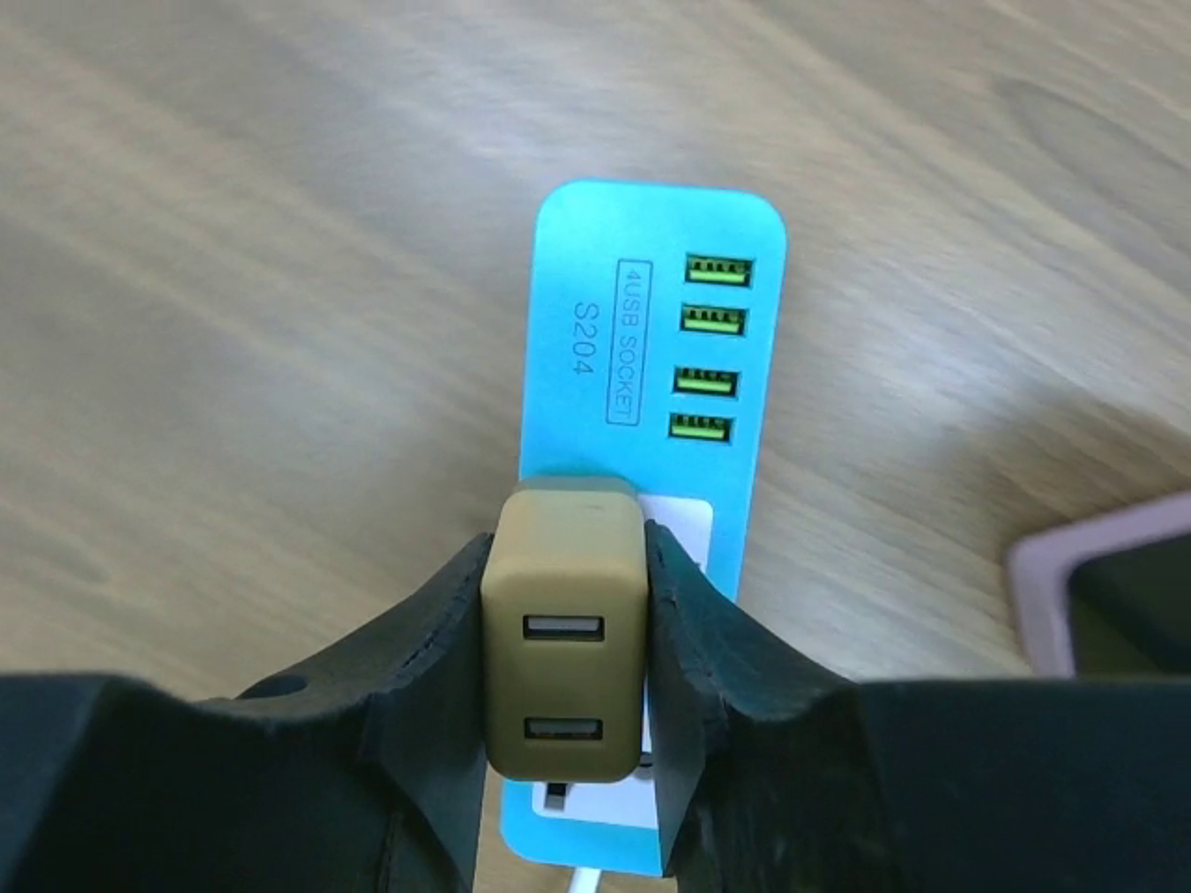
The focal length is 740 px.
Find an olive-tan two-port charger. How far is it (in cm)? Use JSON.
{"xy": [562, 635], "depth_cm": 11.3}
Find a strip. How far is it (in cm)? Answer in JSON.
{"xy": [652, 335], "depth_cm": 14.4}
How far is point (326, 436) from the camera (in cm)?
18.6
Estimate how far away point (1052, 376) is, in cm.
17.3
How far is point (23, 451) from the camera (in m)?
0.19
